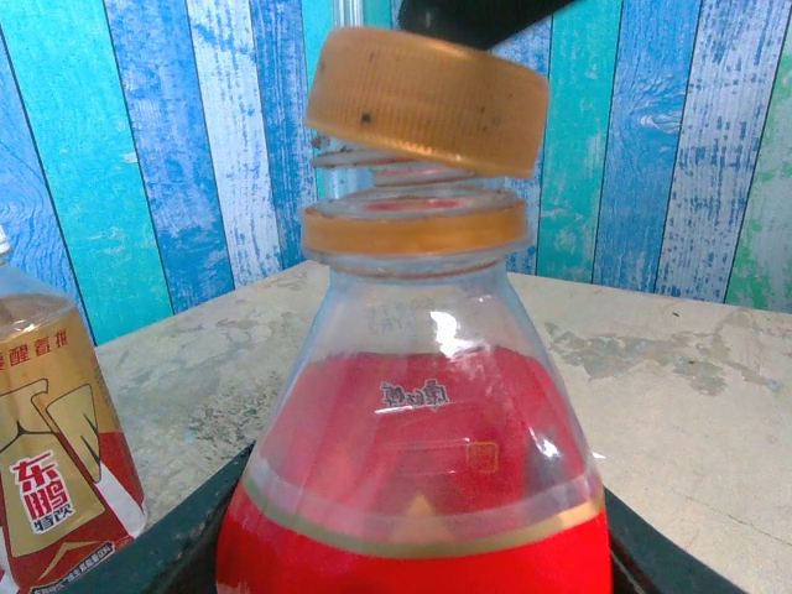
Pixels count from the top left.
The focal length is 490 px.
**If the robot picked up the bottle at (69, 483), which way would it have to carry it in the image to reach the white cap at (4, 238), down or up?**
up

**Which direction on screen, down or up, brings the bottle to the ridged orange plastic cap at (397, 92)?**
up

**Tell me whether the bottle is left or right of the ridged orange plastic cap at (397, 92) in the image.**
left

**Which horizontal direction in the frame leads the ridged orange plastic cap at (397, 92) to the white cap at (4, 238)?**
left

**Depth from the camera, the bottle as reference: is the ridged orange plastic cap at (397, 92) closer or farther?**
closer

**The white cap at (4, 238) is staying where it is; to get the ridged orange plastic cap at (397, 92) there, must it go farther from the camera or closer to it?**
farther

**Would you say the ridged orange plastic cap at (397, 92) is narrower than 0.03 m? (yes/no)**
yes

